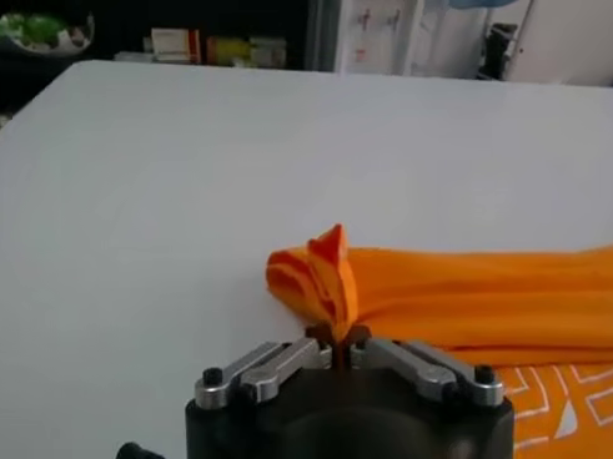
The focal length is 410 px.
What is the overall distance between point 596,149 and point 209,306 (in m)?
0.465

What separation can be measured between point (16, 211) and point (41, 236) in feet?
0.132

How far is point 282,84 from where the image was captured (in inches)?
21.23

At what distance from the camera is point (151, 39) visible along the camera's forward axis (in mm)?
1590

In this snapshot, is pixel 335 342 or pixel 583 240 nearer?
pixel 335 342

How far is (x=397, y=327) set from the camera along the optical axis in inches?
10.01

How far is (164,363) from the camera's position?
20.9cm

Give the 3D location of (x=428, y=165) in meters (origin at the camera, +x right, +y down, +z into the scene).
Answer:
(0.119, -0.062, 0.396)

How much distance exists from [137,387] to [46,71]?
1618 millimetres

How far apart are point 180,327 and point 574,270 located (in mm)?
261

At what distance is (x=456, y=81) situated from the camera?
60.6cm

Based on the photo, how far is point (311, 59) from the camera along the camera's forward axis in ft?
5.475

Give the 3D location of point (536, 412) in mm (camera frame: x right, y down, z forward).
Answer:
(131, 104, 228)

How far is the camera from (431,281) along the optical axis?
268 mm

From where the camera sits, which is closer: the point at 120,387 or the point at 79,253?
the point at 120,387

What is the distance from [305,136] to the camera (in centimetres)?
42.5

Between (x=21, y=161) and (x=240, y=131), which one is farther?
(x=240, y=131)

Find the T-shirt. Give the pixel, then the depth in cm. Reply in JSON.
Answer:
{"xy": [331, 268], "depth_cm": 25.0}
